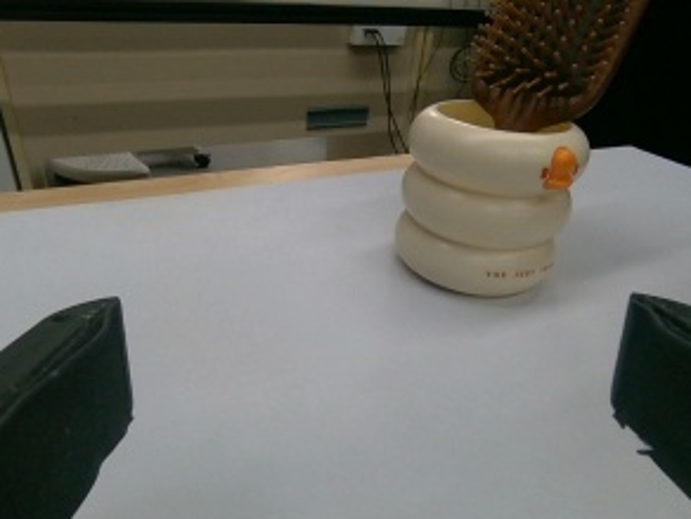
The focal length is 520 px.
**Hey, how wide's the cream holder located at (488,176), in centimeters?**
9.7 centimeters

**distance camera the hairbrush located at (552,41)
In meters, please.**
0.287 meters

